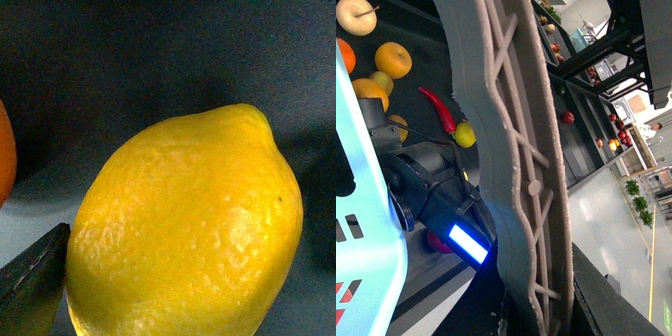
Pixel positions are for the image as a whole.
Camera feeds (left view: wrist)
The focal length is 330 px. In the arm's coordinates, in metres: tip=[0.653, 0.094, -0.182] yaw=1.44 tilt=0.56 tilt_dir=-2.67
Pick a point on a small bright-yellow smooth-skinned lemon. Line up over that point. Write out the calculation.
Small bright-yellow smooth-skinned lemon: pixel (183, 243)
Going straight down, the gripper lands at: (201, 237)
Offset right in the picture ≈ 0.002 m
Offset up in the picture ≈ 0.006 m
Picture right, in the arm's axes = (cos(yaw), sin(yaw)) = (cos(1.44), sin(1.44)) = (0.130, 0.991)
Picture up, in the arm's axes = (-sin(yaw), cos(yaw)) = (-0.991, 0.130)
Move = offset right × picture right + offset up × picture up = 0.002 × (0.130, 0.991) + 0.006 × (-0.991, 0.130) = (-0.006, 0.003) m
Goal = tip + move = (0.653, 0.094) + (-0.006, 0.003) = (0.647, 0.097) m
Distance to move = √((-0.006)² + 0.003²) = 0.007 m
Lined up before the move (within 0.02 m)? 0.007 < 0.02, so yes
